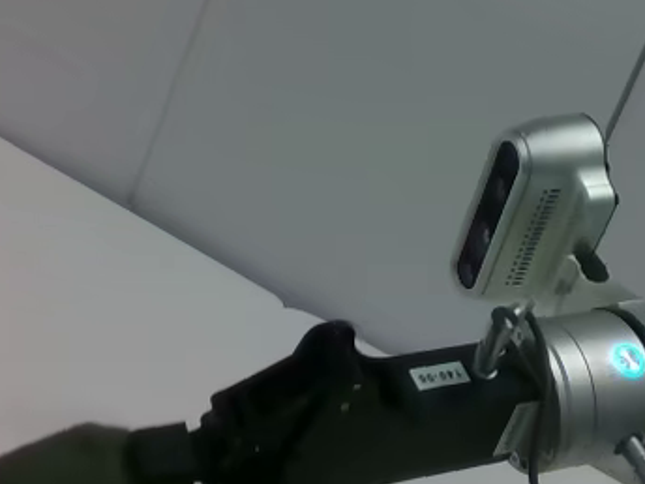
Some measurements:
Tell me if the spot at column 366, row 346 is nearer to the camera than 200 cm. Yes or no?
yes
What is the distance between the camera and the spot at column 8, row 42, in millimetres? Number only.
1107
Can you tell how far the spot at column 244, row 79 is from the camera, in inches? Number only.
39.5
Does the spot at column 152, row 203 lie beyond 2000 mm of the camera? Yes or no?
no
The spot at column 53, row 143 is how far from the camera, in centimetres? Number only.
109.5
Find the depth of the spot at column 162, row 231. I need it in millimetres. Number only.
1045
